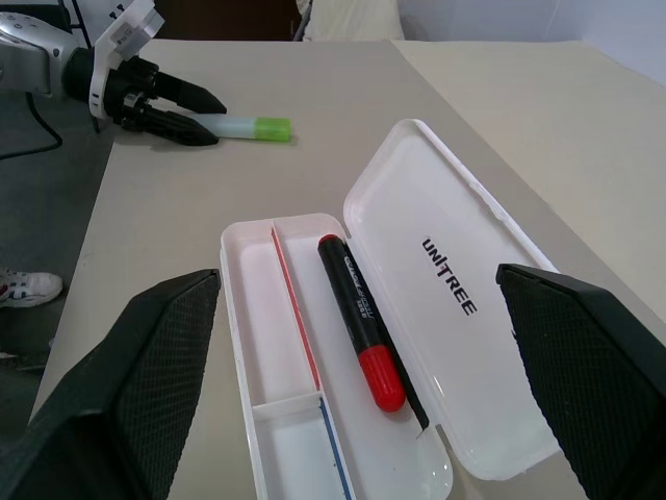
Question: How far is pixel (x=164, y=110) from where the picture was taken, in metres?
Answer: About 0.418 m.

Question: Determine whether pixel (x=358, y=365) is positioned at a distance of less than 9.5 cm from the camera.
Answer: No.

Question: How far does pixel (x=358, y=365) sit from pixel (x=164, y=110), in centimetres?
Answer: About 33.2 cm.

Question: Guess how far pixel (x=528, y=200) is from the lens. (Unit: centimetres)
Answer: About 37.9 cm.

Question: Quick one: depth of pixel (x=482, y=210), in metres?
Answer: About 0.199 m.

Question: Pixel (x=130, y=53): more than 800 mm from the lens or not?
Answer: No.

